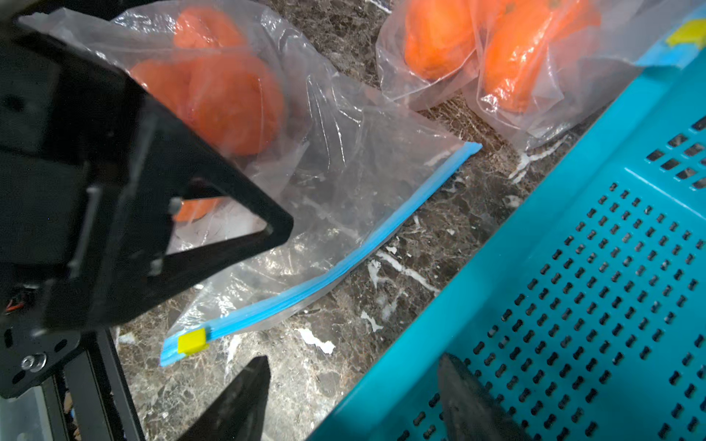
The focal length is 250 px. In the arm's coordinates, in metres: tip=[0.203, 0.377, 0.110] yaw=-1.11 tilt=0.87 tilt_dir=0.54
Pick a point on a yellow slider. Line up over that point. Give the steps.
Yellow slider: at (192, 340)
Going straight down, the gripper lands at: (362, 353)
Error right in the picture ≈ -0.090 m
Error up in the picture ≈ 0.007 m
Picture right, in the arm's axes = (cos(yaw), sin(yaw)) = (cos(-1.11), sin(-1.11)) = (0.445, -0.896)
Picture up, in the arm's axes = (-sin(yaw), cos(yaw)) = (0.896, 0.445)
Move = error right * picture right + error up * picture up = -0.090 * (0.445, -0.896) + 0.007 * (0.896, 0.445) = (-0.034, 0.084) m
Target = tip + move = (0.203, 0.377) + (-0.034, 0.084) = (0.169, 0.461) m
Length of the move = sqrt((-0.034)^2 + 0.084^2) = 0.091 m
Lined up already (within 0.02 m)? 0.091 >= 0.02, so no
